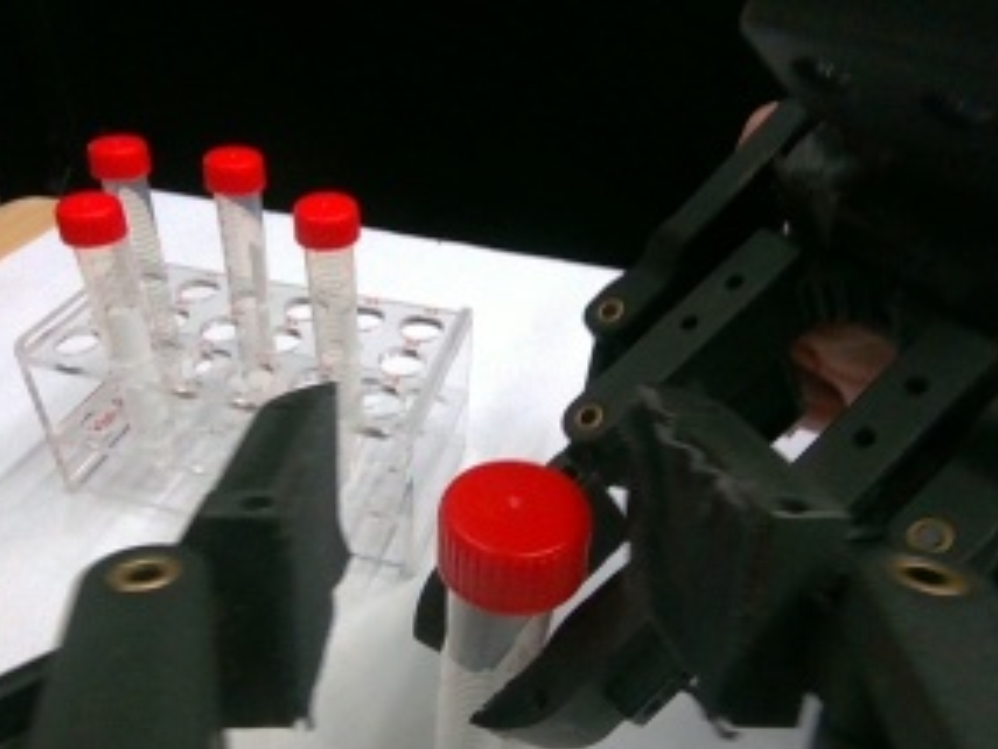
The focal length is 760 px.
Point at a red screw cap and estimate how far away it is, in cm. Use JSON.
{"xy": [513, 512], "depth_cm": 10.3}
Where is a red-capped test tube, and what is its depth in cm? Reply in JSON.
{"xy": [232, 166], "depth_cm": 27.1}
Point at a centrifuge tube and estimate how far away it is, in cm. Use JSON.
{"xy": [89, 211], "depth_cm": 24.0}
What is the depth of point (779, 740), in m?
0.237
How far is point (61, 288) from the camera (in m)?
0.453
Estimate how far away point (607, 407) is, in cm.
13.3
